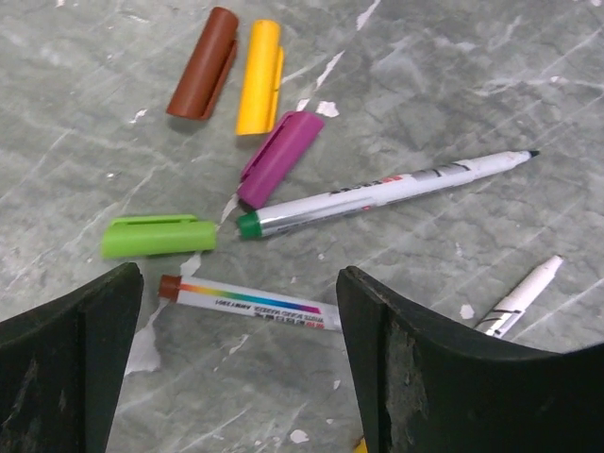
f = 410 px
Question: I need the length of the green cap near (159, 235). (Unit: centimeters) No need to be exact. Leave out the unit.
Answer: 4

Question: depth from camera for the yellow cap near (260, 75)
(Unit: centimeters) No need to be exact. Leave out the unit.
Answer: 15

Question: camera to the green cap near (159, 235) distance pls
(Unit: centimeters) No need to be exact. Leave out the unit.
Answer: 15

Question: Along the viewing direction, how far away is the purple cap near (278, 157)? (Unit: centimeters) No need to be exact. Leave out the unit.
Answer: 15

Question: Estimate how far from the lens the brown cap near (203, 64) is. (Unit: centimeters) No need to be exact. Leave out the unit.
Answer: 15

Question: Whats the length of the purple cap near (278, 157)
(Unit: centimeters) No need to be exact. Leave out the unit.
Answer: 4

